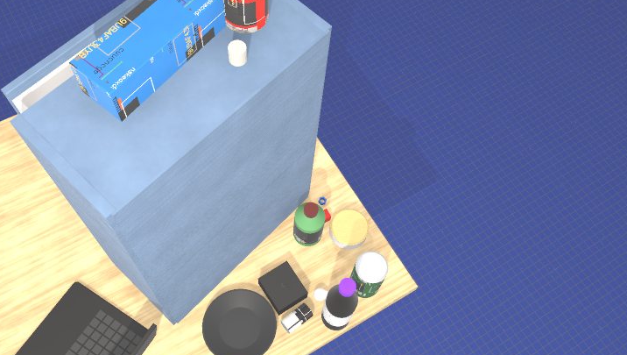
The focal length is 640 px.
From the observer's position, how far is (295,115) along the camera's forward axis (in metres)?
1.03

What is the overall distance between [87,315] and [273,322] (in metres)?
0.38

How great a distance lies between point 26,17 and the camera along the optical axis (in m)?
2.51

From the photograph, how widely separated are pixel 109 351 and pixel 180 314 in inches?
6.21

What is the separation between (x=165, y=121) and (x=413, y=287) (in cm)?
74.7

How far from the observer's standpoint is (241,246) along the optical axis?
1.29m

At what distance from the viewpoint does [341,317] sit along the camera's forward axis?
1216 millimetres

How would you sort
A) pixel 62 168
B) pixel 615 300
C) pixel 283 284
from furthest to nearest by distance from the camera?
pixel 615 300, pixel 283 284, pixel 62 168

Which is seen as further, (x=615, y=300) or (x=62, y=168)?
(x=615, y=300)

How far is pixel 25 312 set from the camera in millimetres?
1297

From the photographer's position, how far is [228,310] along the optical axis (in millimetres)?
1320

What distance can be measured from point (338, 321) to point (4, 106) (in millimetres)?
1708

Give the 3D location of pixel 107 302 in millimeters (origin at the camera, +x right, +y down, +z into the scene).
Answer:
(-424, 258, 1304)

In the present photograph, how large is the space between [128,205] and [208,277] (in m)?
0.51

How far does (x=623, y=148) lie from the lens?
242.1cm

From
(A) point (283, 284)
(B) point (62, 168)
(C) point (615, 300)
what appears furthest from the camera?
(C) point (615, 300)

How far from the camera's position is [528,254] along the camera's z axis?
2.21m

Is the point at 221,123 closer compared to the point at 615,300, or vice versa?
the point at 221,123

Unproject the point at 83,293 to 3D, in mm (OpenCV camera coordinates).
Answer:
(-475, 239, 1309)

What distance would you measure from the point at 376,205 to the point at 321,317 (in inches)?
38.40

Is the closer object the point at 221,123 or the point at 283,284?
the point at 221,123

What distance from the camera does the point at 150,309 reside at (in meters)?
1.31

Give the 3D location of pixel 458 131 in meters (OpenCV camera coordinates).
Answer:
(0.548, -0.176, 2.410)
